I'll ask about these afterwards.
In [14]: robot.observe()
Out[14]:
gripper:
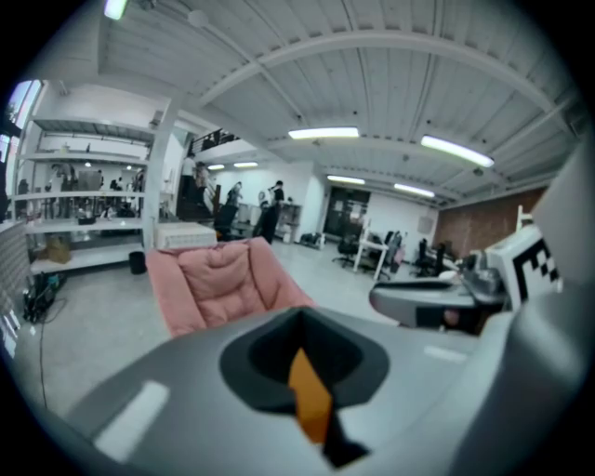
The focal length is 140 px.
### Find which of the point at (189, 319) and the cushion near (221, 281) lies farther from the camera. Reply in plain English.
The cushion near (221, 281) is farther.

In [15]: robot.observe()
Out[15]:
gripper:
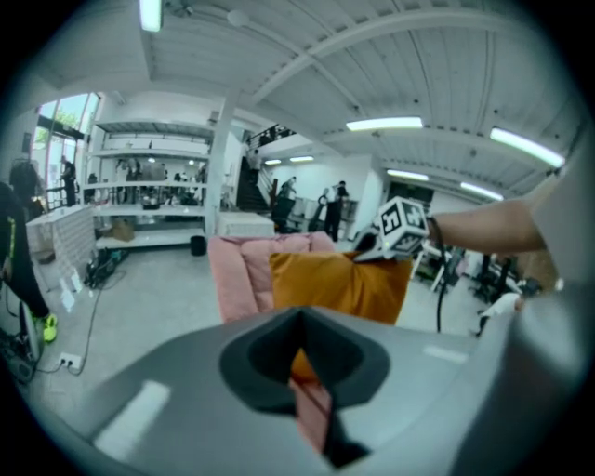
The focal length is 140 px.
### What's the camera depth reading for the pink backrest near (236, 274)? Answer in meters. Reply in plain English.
0.44 m from the camera.

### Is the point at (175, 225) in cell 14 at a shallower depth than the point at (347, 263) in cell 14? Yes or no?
Yes

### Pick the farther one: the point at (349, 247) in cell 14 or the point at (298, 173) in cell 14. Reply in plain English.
It would be the point at (298, 173) in cell 14.

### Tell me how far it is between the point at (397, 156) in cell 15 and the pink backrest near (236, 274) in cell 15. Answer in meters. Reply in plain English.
It's about 4.67 m.

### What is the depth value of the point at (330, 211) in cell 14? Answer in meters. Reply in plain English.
5.04 m from the camera.

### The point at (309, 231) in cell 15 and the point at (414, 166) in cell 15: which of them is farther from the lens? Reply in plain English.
The point at (414, 166) in cell 15 is deeper.

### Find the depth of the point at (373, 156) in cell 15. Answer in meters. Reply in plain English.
It's about 3.43 m away.

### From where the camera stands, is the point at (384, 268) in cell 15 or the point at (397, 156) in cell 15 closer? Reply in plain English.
I'd say the point at (384, 268) in cell 15.

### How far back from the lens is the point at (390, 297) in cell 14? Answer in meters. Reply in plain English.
0.10 m or so.

